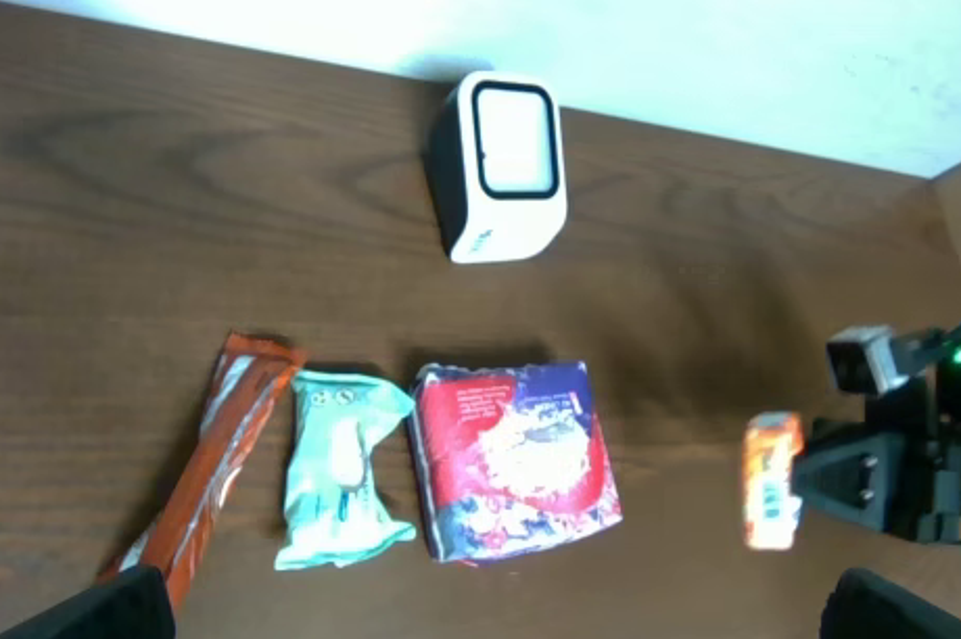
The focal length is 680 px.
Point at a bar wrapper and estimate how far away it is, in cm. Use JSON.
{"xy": [517, 481], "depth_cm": 43.2}
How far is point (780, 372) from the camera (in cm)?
68.7
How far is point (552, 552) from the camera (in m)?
0.501
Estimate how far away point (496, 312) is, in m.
0.538
